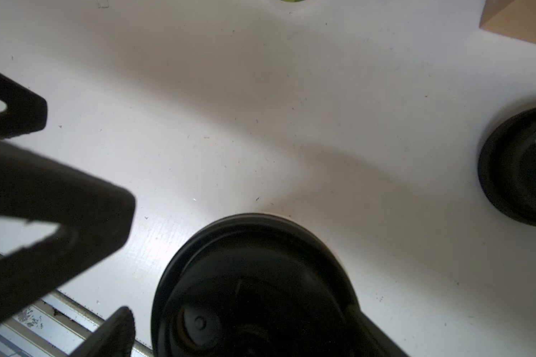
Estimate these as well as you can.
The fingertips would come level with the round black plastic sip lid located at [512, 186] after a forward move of 10 centimetres.
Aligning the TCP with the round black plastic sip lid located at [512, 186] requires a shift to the right.
